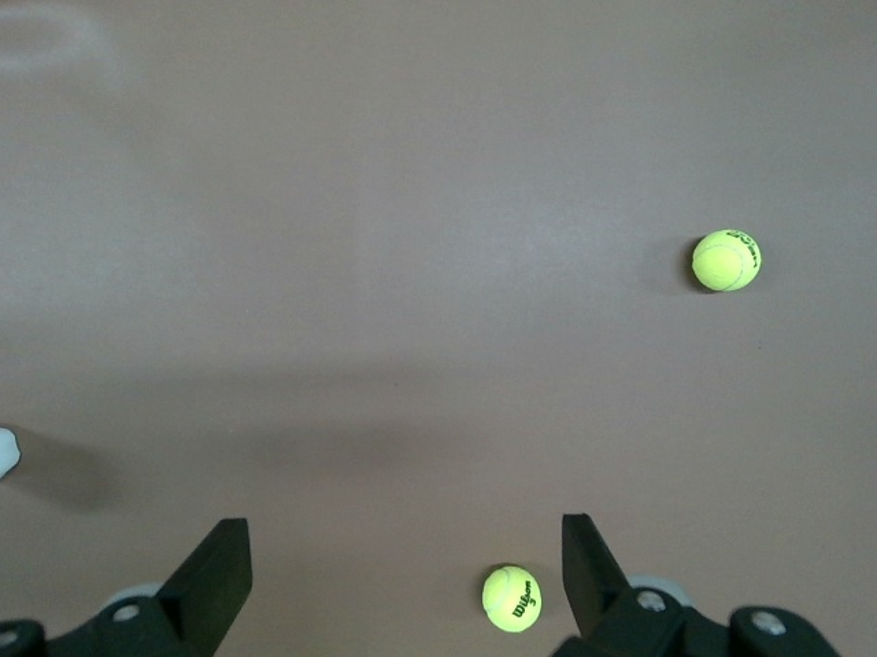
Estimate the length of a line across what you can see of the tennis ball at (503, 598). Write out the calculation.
Real size ~ 6.6 cm
Endpoints: (483, 598), (540, 598)
Size in pixels = 540 - 483 = 57 px
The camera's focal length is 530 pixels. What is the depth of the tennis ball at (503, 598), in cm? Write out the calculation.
Depth = focal length * real size / size in pixels = 530 * 6.6 / 57 = 61.4 cm
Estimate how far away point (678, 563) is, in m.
0.642
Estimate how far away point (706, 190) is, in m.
0.602
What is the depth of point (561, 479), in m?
0.636
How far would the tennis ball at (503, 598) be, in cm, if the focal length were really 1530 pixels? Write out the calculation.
Depth = focal length * real size / size in pixels = 1530 * 6.6 / 57 = 177.2 cm
